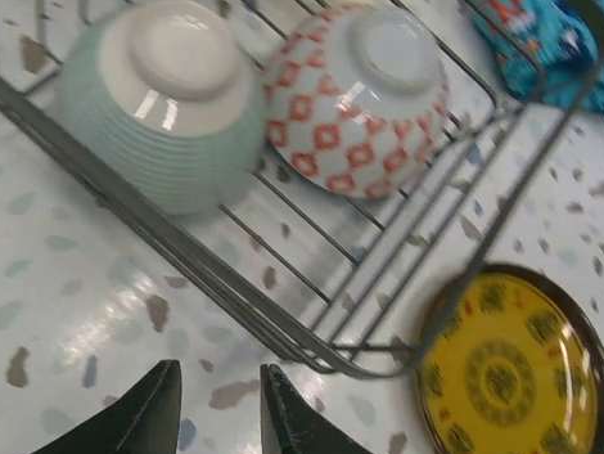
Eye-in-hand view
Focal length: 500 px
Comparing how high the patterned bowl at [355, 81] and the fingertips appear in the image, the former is higher.
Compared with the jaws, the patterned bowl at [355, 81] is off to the right.
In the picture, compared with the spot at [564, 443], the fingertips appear higher.
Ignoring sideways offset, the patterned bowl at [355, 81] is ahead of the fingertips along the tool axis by 6.4 in.
